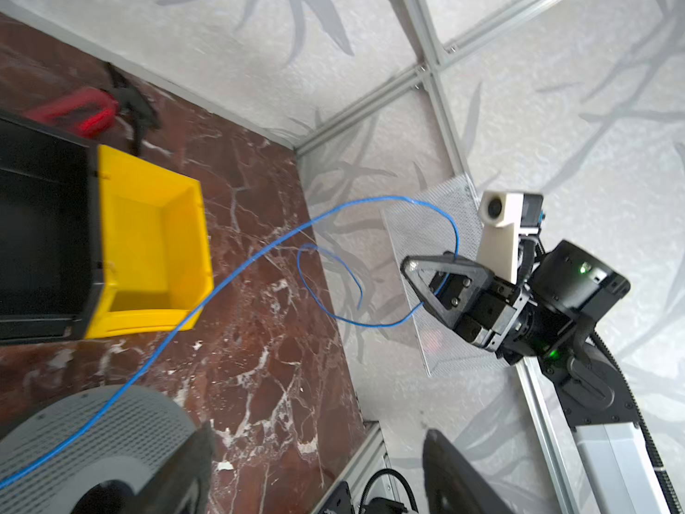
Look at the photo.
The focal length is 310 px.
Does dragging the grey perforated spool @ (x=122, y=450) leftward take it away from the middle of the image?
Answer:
Yes.
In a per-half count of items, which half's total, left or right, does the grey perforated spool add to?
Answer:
Left.
